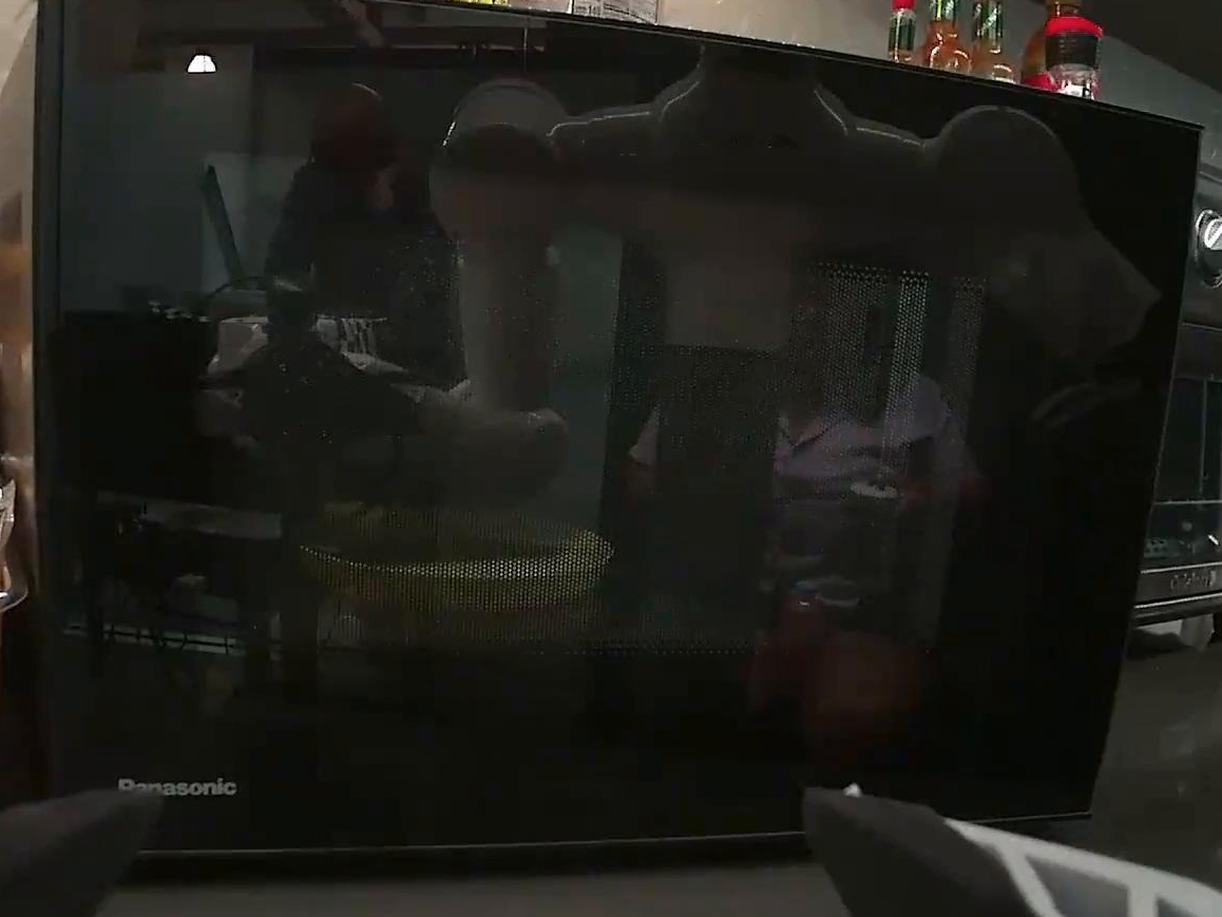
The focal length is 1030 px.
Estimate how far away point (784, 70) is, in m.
0.332
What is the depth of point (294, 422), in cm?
33.1
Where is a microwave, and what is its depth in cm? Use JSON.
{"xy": [546, 432], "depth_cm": 34.7}
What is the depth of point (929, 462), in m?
0.378
